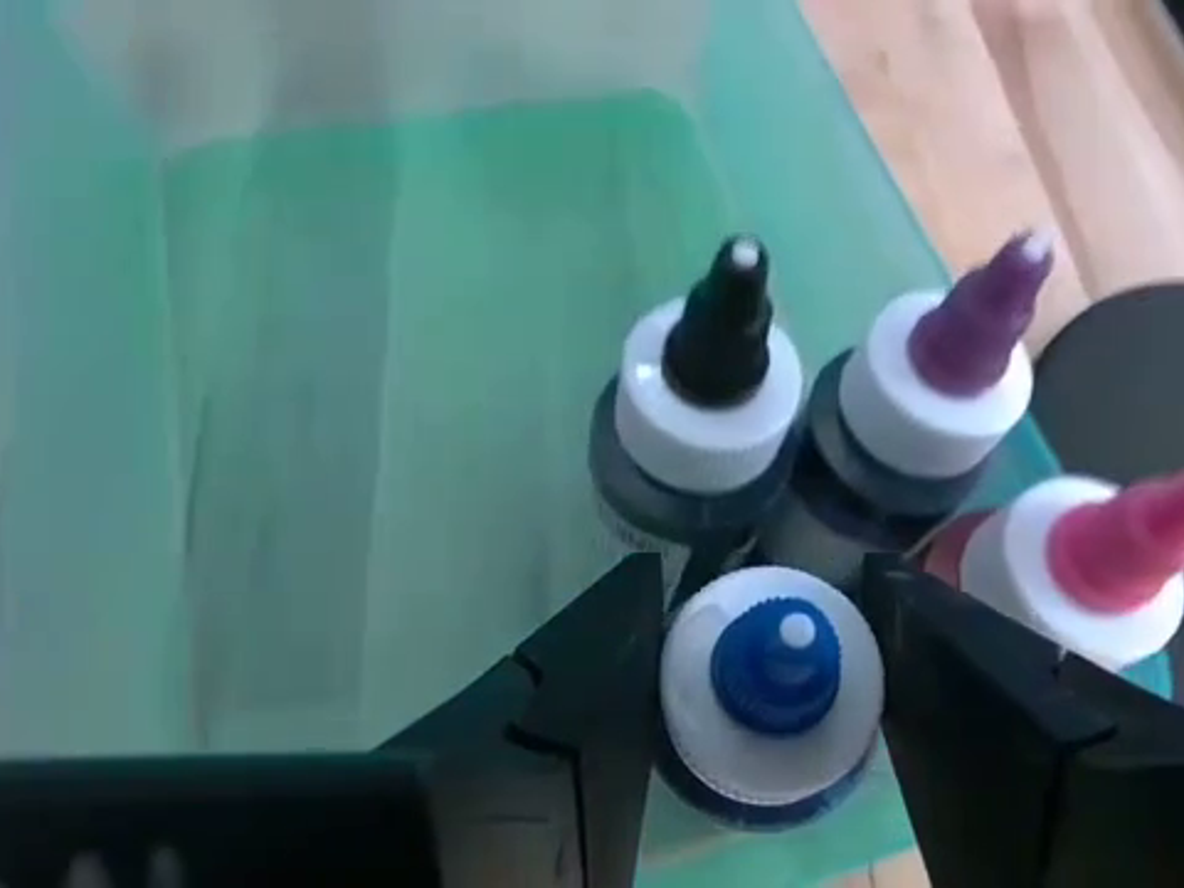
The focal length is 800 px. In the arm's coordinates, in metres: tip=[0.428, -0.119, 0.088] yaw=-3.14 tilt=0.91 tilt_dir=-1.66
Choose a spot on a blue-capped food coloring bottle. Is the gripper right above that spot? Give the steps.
Blue-capped food coloring bottle: pixel (770, 677)
Where the gripper would land: (694, 729)
Gap right in the picture ≈ -0.005 m (as if seen from straight overhead; perspective puts the point's pixel right of the landing spot)
Gap up in the picture ≈ -0.018 m (as if seen from straight overhead; perspective puts the point's pixel above the landing spot)
Picture right, in the arm's axes = (cos(yaw), sin(yaw)) = (cos(-3.14), sin(-3.14)) = (-1.000, -0.002)
Picture up, in the arm's axes = (-sin(yaw), cos(yaw)) = (0.002, -1.000)
Move = gap right × picture right + gap up × picture up = -0.005 × (-1.000, -0.002) + (-0.018) × (0.002, -1.000) = (0.005, 0.018) m
Goal = tip + move = (0.428, -0.119) + (0.005, 0.018) = (0.433, -0.101) m
Length of the move = √(0.005² + 0.018²) = 0.019 m
Lined up (within 0.02 m)? 0.019 < 0.02, so yes
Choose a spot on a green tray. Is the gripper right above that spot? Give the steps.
Green tray: pixel (262, 371)
Where the gripper would land: (694, 729)
Gap right in the picture ≈ -0.118 m
Gap up in the picture ≈ 0.087 m
Picture right, in the arm's axes = (cos(yaw), sin(yaw)) = (cos(-3.14), sin(-3.14)) = (-1.000, -0.002)
Picture up, in the arm's axes = (-sin(yaw), cos(yaw)) = (0.002, -1.000)
Move = gap right × picture right + gap up × picture up = -0.118 × (-1.000, -0.002) + 0.087 × (0.002, -1.000) = (0.118, -0.087) m
Goal = tip + move = (0.428, -0.119) + (0.118, -0.087) = (0.546, -0.206) m
Length of the move = √(0.118² + (-0.087)²) = 0.147 m
Lined up (within 0.02 m)? 0.147 ≥ 0.02, so no
